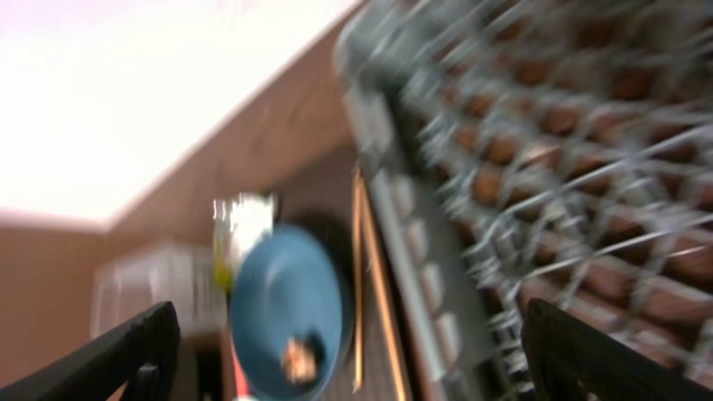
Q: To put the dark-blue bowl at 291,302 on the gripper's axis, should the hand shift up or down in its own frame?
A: You'd move down.
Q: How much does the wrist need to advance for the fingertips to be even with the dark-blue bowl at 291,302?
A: About 30.9 centimeters along the axis.
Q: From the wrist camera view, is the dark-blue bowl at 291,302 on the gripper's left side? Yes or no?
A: yes
